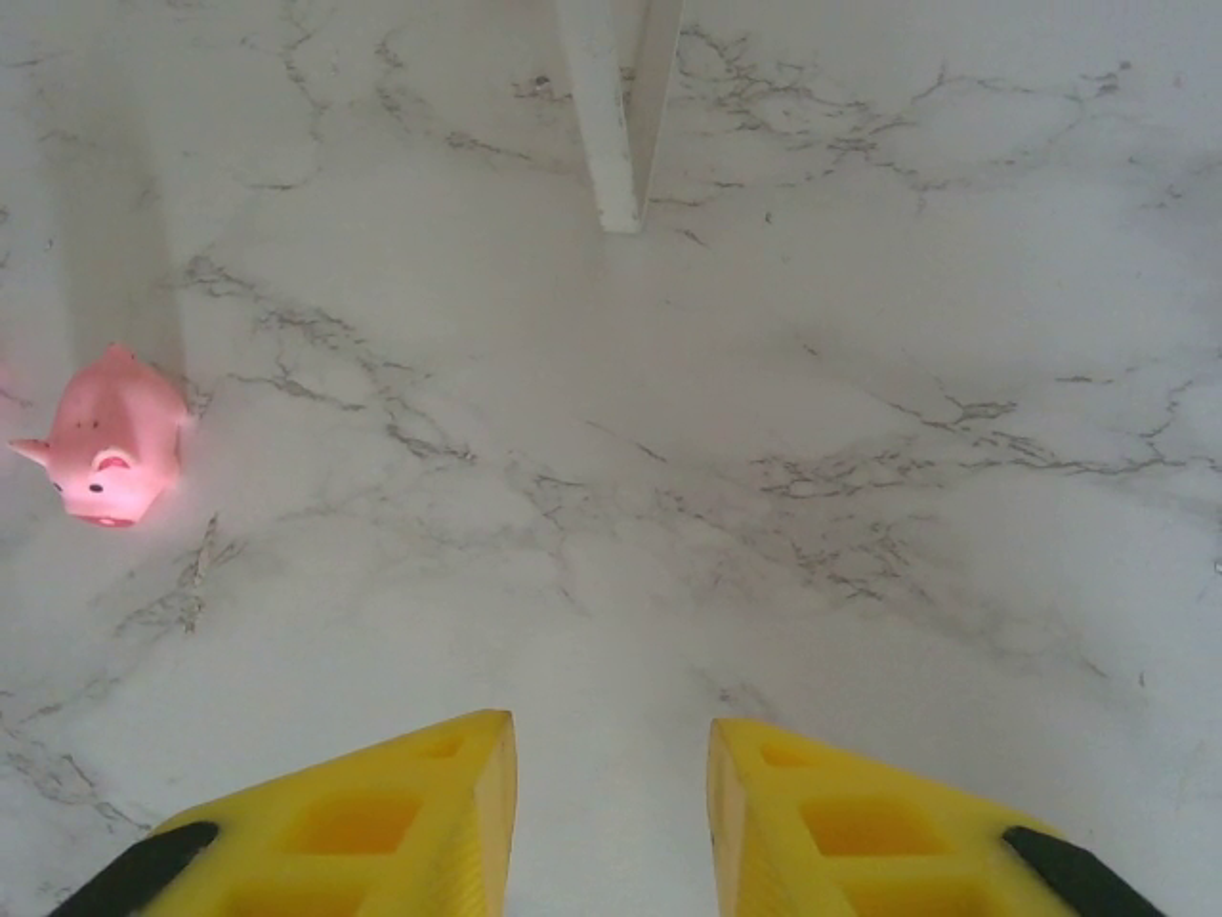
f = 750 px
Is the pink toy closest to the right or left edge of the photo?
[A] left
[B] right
[A]
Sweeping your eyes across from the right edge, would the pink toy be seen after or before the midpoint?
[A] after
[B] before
[A]
